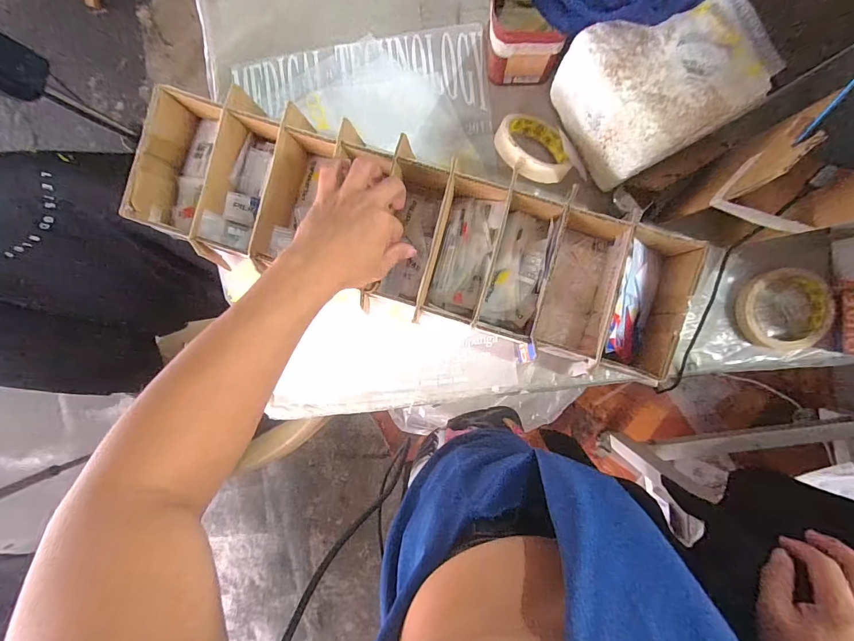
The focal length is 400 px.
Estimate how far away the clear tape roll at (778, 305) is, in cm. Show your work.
Endpoints: (732, 309), (835, 309)
Physical span ≈ 11.9 cm
Span in the image = 835 - 732 = 103 px
Distance = focal length · physical span / span in the image = 400 · 11.9 / 103 = 46.2 cm
